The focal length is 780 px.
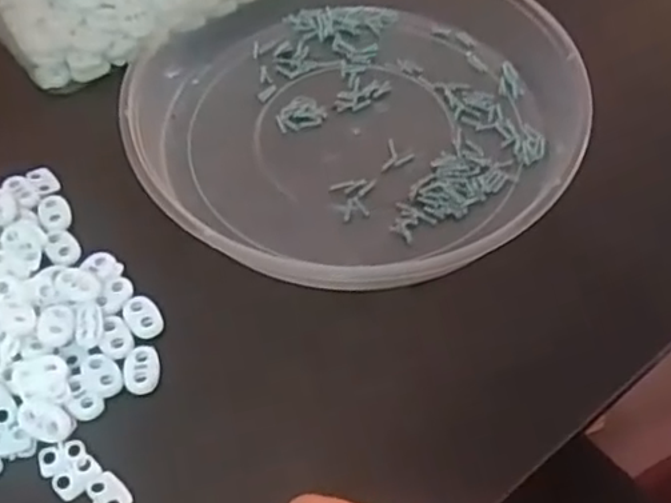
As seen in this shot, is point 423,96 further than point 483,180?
Yes

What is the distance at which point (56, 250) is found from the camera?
1.255 feet

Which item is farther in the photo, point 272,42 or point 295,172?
point 272,42

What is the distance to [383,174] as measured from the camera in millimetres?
415

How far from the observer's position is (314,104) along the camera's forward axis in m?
0.444

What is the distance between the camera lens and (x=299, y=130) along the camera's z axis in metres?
0.437

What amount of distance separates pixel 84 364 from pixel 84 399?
1.7cm

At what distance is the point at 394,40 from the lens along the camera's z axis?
1.564ft

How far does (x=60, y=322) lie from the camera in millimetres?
350

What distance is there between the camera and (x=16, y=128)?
0.441 metres

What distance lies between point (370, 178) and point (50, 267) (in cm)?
16.5

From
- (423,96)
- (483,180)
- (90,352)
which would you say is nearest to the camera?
(90,352)

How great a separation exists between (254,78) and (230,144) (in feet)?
0.173

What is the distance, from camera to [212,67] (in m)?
0.466

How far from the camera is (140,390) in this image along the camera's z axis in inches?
13.42

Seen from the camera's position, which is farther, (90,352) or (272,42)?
(272,42)

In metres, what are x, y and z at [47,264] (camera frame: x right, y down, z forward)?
(-0.137, 0.006, 0.377)

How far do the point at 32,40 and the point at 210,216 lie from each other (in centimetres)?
15.9

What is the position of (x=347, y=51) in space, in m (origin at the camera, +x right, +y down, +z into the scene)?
(0.007, -0.120, 0.474)

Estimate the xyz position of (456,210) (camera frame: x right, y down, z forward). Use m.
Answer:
(0.062, -0.021, 0.396)

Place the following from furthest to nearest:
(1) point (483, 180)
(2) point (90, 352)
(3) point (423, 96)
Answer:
(3) point (423, 96), (1) point (483, 180), (2) point (90, 352)

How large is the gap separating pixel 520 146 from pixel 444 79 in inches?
2.63
